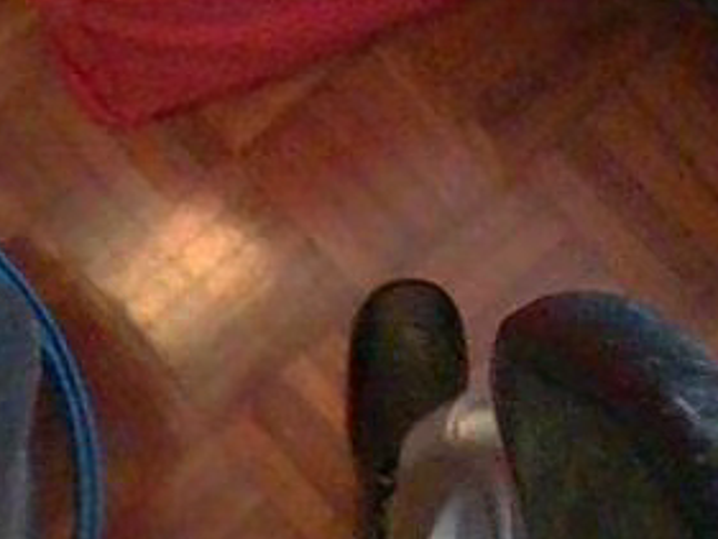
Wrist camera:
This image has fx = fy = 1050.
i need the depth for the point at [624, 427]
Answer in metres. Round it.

Around 0.08 m.

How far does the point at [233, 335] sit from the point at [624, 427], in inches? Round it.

Looks like 22 in.

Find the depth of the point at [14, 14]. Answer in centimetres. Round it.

About 64 cm.

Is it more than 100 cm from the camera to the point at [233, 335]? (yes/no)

No.

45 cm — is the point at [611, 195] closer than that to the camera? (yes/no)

No.

